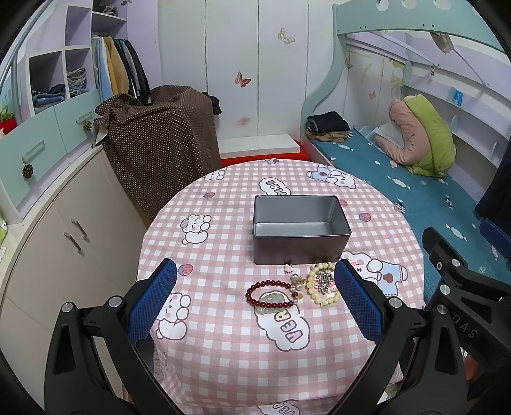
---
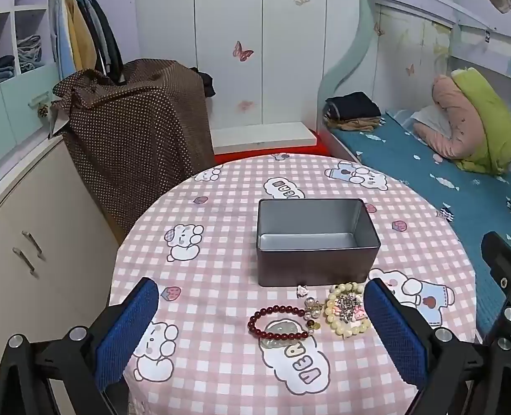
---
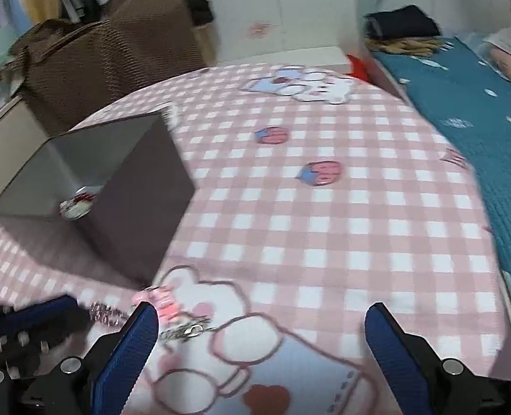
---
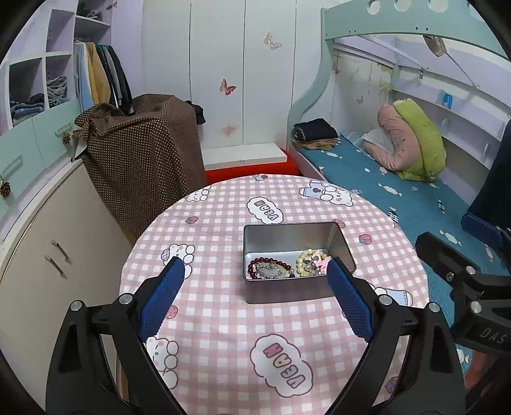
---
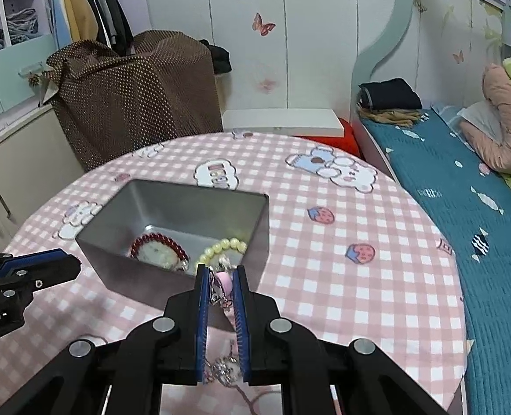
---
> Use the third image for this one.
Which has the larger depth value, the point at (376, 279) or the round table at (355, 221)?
The round table at (355, 221).
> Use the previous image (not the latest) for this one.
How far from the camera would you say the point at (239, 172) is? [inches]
Roughly 53.0 inches.
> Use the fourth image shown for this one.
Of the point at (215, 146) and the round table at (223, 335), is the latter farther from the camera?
No.
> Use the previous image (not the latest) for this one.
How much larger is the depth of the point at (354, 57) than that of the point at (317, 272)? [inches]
Roughly 35.8 inches.
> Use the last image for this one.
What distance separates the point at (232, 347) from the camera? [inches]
Roughly 7.3 inches.
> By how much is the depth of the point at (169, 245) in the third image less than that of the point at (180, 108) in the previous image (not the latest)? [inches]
27.3 inches.
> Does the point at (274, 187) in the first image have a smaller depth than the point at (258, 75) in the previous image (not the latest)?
Yes.
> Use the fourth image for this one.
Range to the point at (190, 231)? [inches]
Roughly 14.4 inches.
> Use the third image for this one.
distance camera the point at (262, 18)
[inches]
Roughly 48.8 inches.
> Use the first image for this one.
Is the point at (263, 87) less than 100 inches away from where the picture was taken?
Yes.
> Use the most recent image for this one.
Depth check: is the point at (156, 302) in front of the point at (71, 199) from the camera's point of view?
Yes.
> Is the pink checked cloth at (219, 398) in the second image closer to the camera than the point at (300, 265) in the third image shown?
No.
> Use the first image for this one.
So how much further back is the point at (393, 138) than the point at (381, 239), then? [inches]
Roughly 34.2 inches.
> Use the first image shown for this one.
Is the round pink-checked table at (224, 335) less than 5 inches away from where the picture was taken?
No.
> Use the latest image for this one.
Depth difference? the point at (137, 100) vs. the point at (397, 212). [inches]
Roughly 17.4 inches.
